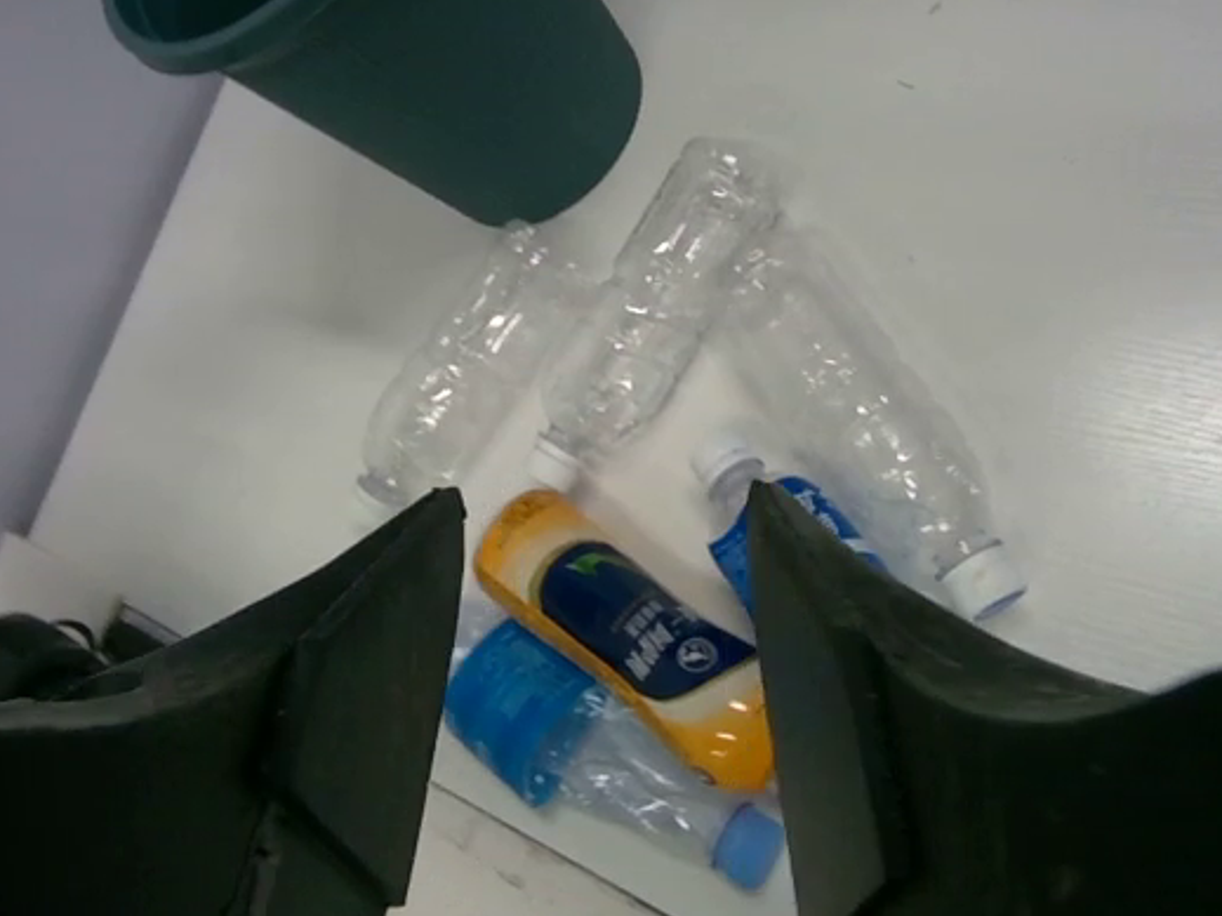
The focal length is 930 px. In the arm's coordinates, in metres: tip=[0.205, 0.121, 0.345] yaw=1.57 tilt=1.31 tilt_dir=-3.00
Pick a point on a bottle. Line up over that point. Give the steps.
Bottle: at (552, 568)
Where the gripper would land: (973, 674)
Gap right in the picture ≈ -0.182 m
Gap up in the picture ≈ 0.056 m
Picture right, in the arm's axes = (cos(yaw), sin(yaw)) = (cos(1.57), sin(1.57)) = (0.001, 1.000)
Picture up, in the arm's axes = (-sin(yaw), cos(yaw)) = (-1.000, 0.001)
Move = gap right × picture right + gap up × picture up = -0.182 × (0.001, 1.000) + 0.056 × (-1.000, 0.001) = (-0.056, -0.182) m
Goal = tip + move = (0.205, 0.121) + (-0.056, -0.182) = (0.149, -0.061) m
Distance to move = √((-0.056)² + (-0.182)²) = 0.190 m
Lined up before moving (within 0.02 m)? 0.190 ≥ 0.02, so no
